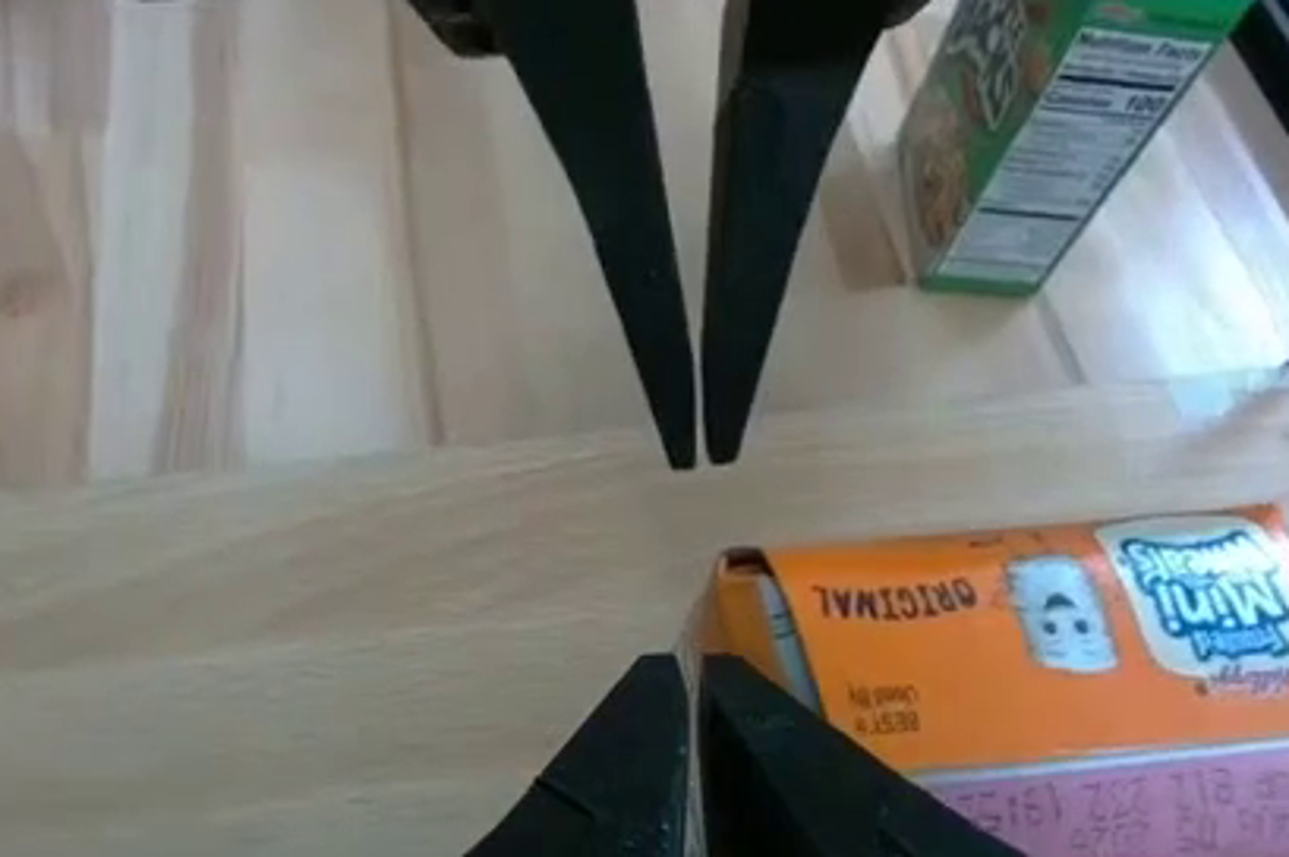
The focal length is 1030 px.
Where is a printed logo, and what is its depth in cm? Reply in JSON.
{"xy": [1224, 619], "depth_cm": 11.7}
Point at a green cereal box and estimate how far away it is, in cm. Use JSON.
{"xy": [1069, 58], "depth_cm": 26.5}
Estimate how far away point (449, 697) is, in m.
0.227
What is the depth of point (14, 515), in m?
0.233
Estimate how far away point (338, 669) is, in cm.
22.7
